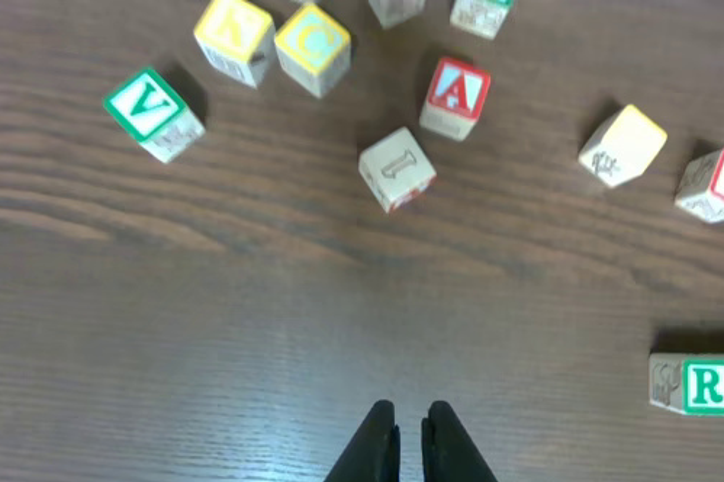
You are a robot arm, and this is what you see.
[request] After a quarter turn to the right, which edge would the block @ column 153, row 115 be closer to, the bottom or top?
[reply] top
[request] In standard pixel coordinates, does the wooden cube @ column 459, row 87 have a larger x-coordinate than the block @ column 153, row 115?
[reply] yes
